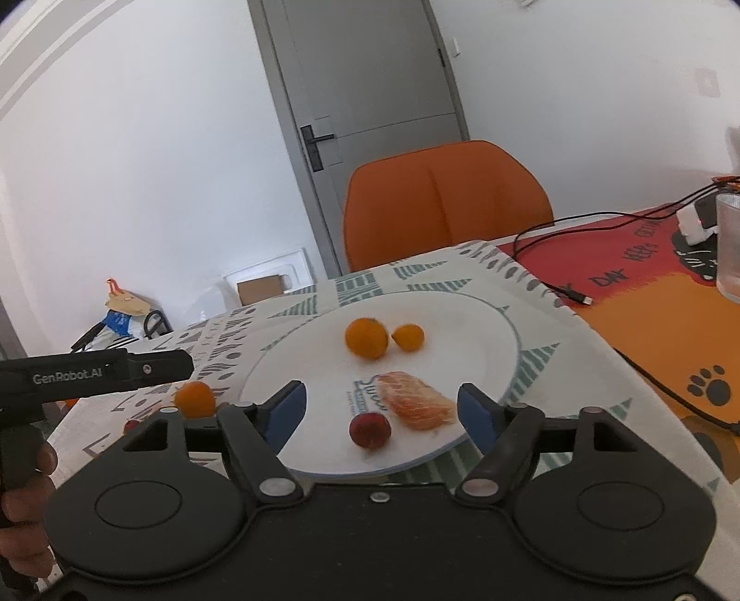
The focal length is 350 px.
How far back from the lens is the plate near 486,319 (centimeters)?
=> Estimated at 25.5 cm.
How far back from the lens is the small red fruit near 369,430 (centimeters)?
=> Estimated at 19.3 cm.
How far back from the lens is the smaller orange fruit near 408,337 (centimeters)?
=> Estimated at 28.4 cm.
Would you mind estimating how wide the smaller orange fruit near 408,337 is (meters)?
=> It measures about 0.026 m.
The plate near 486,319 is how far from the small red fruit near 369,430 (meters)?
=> Close to 0.124 m.
